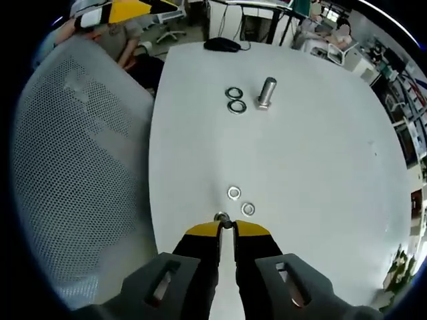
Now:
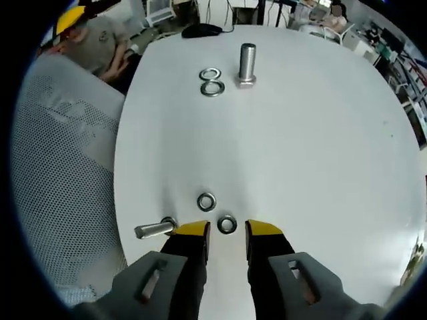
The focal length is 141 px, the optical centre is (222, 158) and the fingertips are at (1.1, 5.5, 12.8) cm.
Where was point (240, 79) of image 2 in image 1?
[259, 102]
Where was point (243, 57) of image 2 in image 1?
[265, 88]
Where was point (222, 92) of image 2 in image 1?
[244, 111]
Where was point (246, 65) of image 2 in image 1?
[266, 93]
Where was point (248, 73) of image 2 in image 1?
[266, 99]
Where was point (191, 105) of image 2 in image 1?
[218, 118]
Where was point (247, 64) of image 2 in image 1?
[267, 93]
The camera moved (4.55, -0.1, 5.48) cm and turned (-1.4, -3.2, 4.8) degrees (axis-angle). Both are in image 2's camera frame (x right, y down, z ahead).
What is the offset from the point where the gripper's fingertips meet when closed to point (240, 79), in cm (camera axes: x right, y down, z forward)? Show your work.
Same point in image 1: (259, 102)
Lens distortion: large, but it has little effect on this depth
Without the rotation = (259, 102) rotated by (1.4, 3.2, -4.8) degrees = (263, 94)
Parallax in x = 263 - 240 = 23 px
Pixels from centre = 263 - 222 = 41 px
Depth = (focal length · move right - pixels from centre · move ahead) / parallax = (141 · 4.55 - 41 · 5.48) / 23 = (641.55 - 224.68) / 23 = 416.87 / 23 = 18.1 cm
Right of the camera ≈ 2.6 cm
Down from the camera ≈ -11.7 cm
Offset = (right, down, depth) - fingertips = (2.6, -11.7, 18.1) - (1.1, 5.5, 12.8) = (1.5, -17.2, 5.3) cm
Between the fingers? no
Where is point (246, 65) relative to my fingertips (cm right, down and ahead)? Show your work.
Same point in image 1: (266, 93)
Lens distortion: too large to triangulate
Depth ≈ 14.8 cm
Right of the camera ≈ 3.0 cm
Down from the camera ≈ -11.9 cm
Offset = (right, down, depth) - fingertips = (3.0, -11.9, 14.8) - (1.1, 5.5, 12.8) = (1.9, -17.4, 2.0) cm
Between the fingers? no
